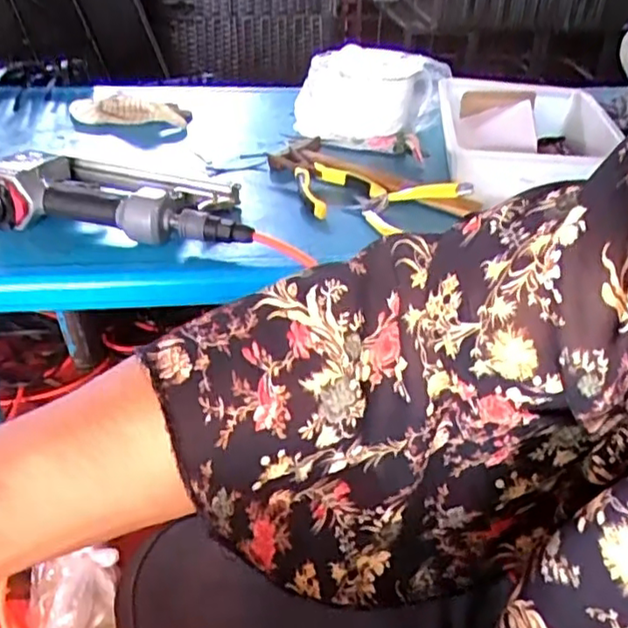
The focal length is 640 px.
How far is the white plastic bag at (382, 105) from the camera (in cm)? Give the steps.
Edge pixels: (295, 100), (437, 100)
True size: about 19.9 cm
Size in pixels = 437 - 295 = 142 px
Distance = focal length * true size / size in pixels = 640 * 19.9 / 142 = 89.7 cm
